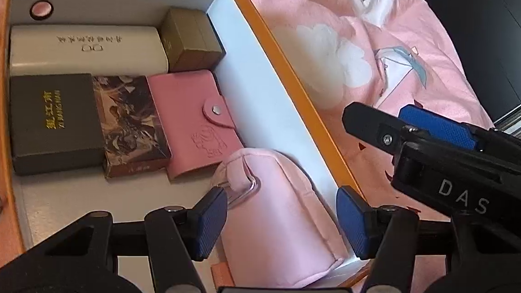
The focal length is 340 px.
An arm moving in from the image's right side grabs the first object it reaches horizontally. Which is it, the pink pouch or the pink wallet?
the pink pouch
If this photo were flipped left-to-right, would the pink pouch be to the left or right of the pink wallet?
left
